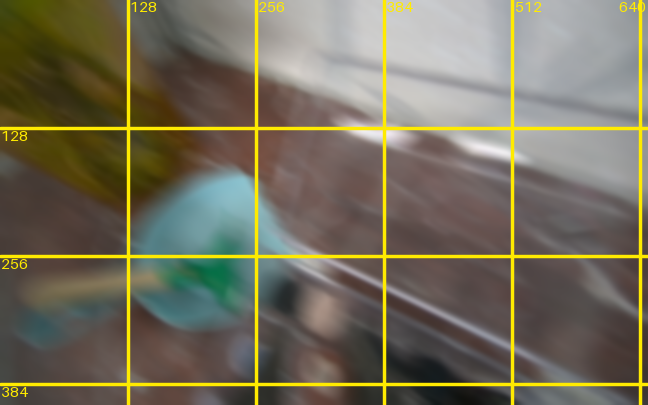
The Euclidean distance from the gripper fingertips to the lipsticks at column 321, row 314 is 0.7 inches.
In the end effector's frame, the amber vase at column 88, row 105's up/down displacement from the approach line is 2.7 inches up.
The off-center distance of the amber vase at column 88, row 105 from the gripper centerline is 8.5 inches to the left.
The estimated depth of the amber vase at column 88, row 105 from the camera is 8.4 inches.
